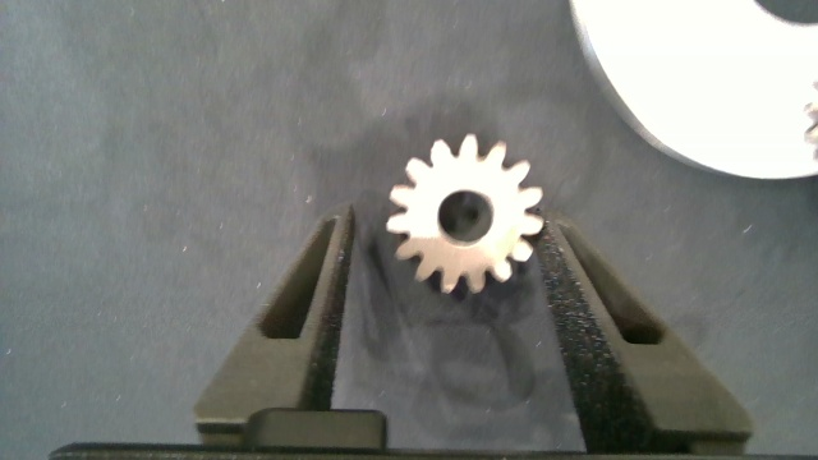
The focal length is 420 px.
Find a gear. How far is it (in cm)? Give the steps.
Position in the image: (462, 176)
Edge pixels: (464, 139), (464, 276)
Apparent size = 276 − 139 = 137 px
Real size ≈ 3.6 cm
Depth = focal length × real size / apparent size = 420 × 3.6 / 137 = 11.0 cm
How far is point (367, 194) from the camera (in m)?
0.134
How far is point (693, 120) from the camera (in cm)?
12.4
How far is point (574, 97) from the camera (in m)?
0.131
